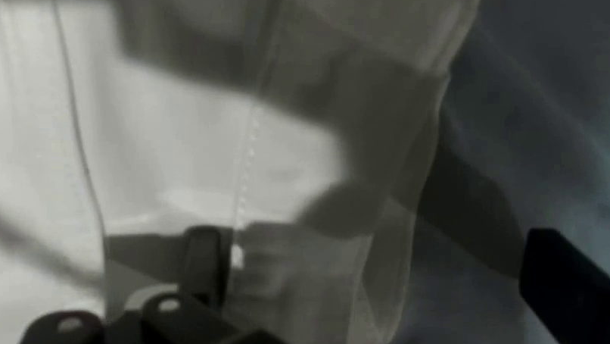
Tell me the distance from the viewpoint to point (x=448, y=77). Roughly 173 millimetres.
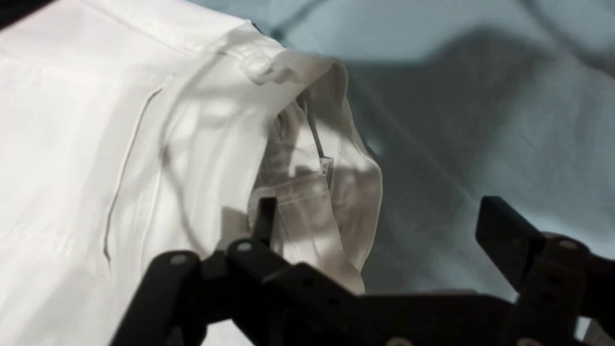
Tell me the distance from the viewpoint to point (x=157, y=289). Roughly 95 millimetres.
